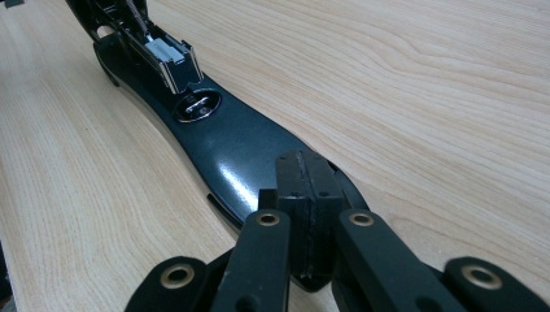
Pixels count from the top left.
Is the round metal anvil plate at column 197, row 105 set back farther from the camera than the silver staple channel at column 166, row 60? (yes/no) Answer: Yes.
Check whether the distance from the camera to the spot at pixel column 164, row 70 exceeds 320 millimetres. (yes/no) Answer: No.
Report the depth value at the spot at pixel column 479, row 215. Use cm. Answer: The estimated depth of the spot at pixel column 479, row 215 from the camera is 11.5 centimetres.
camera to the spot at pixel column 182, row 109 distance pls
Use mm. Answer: In camera coordinates, the spot at pixel column 182, row 109 has a depth of 156 millimetres.
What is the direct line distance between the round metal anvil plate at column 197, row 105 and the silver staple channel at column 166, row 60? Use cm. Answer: The segment joining the round metal anvil plate at column 197, row 105 and the silver staple channel at column 166, row 60 has a length of 3.0 centimetres.
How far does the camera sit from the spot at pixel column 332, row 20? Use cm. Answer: The depth of the spot at pixel column 332, row 20 is 22.9 centimetres.
